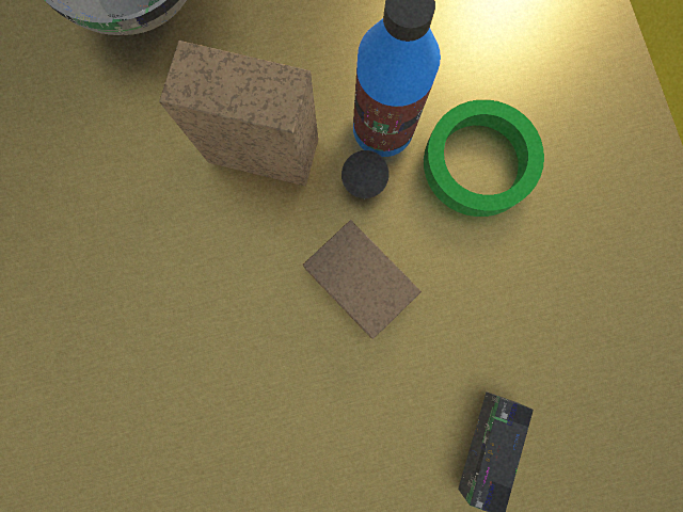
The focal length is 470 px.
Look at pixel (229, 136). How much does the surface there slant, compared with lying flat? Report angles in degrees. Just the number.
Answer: 90
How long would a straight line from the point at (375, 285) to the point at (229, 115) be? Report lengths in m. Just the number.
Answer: 0.174
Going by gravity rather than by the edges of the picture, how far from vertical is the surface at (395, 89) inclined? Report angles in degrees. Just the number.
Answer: 23
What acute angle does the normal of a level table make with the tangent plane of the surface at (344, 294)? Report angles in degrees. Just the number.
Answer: 90
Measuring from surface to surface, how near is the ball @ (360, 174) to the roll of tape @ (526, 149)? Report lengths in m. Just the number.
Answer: 0.037
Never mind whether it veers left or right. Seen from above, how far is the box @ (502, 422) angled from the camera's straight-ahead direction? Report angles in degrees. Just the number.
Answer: 18
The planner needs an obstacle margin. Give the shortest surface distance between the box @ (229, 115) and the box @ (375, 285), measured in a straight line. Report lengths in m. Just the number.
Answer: 0.057
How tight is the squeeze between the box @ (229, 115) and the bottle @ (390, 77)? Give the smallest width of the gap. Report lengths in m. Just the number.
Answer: 0.034
